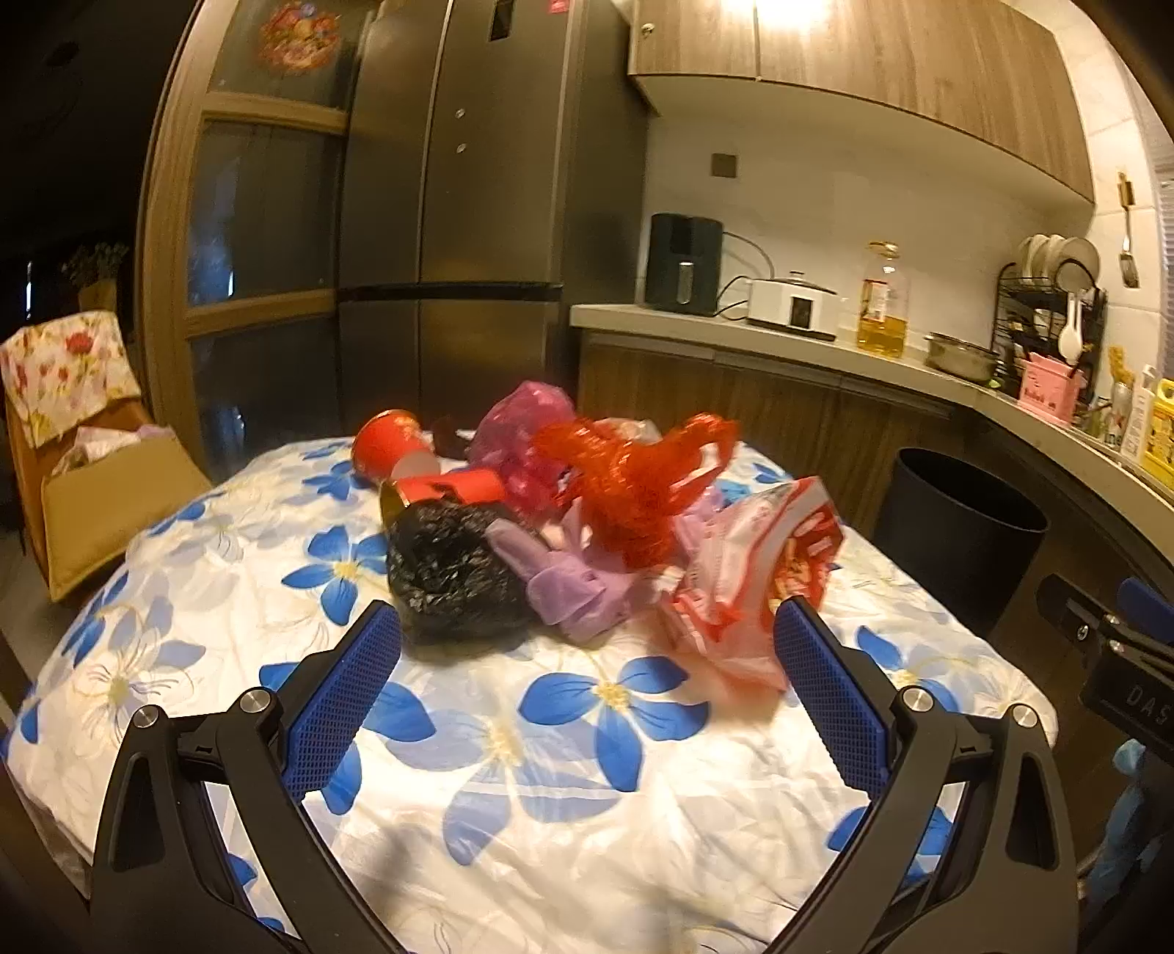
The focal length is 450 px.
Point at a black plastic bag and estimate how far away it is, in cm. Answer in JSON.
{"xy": [454, 588], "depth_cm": 22.3}
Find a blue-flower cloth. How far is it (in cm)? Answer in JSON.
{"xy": [540, 793], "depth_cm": 16.6}
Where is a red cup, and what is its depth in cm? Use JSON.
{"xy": [389, 448], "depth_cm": 38.5}
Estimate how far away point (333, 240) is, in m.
1.098
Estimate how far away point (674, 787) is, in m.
0.179
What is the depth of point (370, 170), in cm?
93.2
